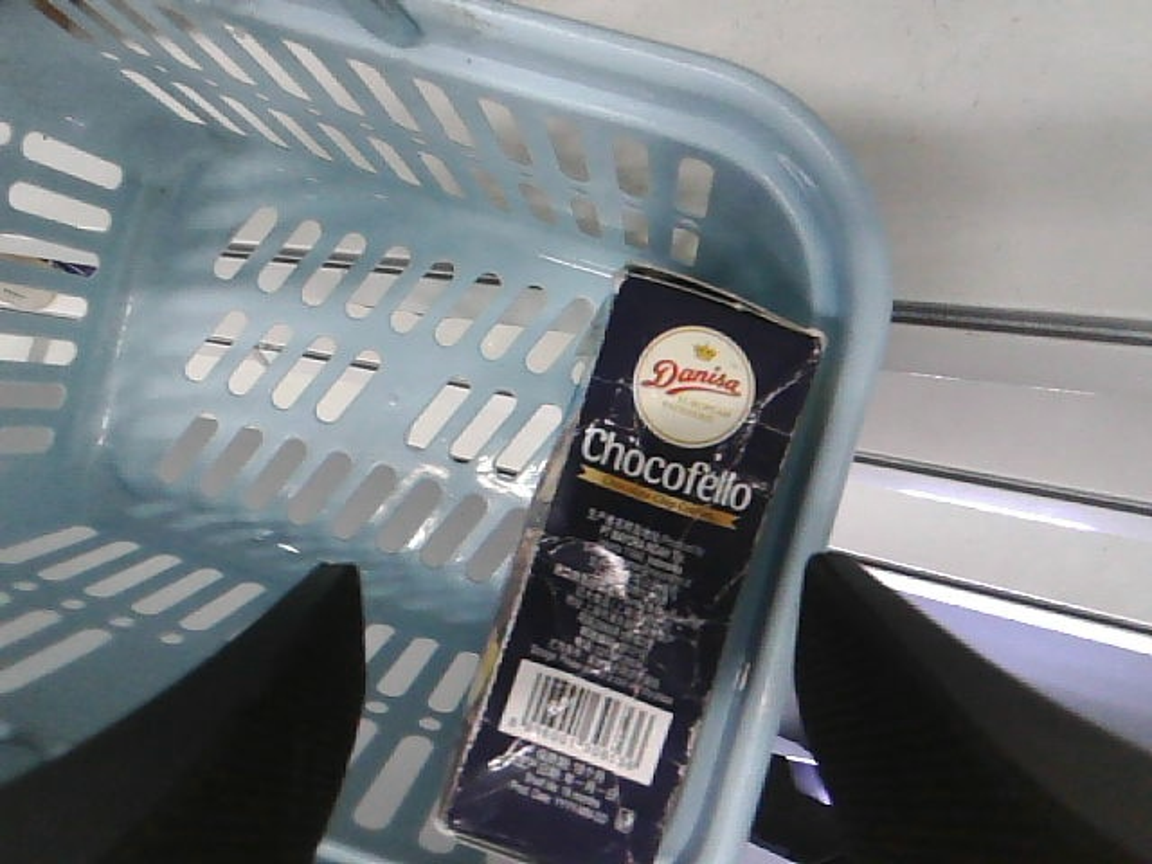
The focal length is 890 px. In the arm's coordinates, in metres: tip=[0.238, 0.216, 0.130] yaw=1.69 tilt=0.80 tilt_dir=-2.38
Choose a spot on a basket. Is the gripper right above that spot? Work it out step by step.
Basket: at (317, 242)
Spot straight below the gripper: (721, 630)
Offset right in the picture ≈ -0.183 m
Offset up in the picture ≈ 0.140 m
Picture right, in the arm's axes = (cos(yaw), sin(yaw)) = (cos(1.69), sin(1.69)) = (-0.119, 0.993)
Picture up, in the arm's axes = (-sin(yaw), cos(yaw)) = (-0.993, -0.119)
Move = offset right · picture right + offset up · picture up = -0.183 · (-0.119, 0.993) + 0.140 · (-0.993, -0.119) = (-0.117, -0.198) m
Goal = tip + move = (0.238, 0.216) + (-0.117, -0.198) = (0.121, 0.018) m
Distance to move = √((-0.117)² + (-0.198)²) = 0.230 m
Lined up (within 0.02 m)? 0.230 ≥ 0.02, so no
